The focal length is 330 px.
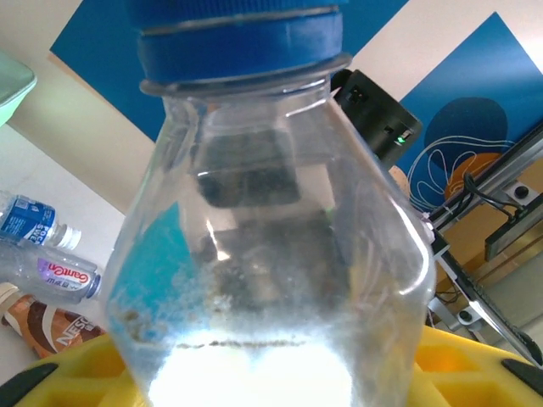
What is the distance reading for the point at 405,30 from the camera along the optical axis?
1.983ft

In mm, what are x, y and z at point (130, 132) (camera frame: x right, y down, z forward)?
(-285, -141, 668)

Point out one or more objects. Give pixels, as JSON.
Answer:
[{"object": "clear bottle", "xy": [263, 254]}]

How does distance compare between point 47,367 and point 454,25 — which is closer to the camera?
point 47,367

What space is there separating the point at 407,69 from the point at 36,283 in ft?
2.224

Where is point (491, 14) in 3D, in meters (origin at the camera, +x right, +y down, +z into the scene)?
(0.396, -0.339, 0.595)

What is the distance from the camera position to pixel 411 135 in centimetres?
20.7

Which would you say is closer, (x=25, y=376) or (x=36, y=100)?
(x=25, y=376)

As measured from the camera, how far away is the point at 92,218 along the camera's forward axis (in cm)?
57.7

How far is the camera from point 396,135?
20.0 centimetres

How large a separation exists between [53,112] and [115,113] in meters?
0.123

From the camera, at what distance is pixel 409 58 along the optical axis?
620 mm

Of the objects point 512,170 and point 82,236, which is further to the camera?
point 512,170

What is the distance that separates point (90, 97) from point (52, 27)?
0.132 metres

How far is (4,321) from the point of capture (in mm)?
355

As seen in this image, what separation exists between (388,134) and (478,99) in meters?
0.579

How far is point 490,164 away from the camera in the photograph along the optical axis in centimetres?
68.7

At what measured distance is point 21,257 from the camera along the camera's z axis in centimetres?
38.8
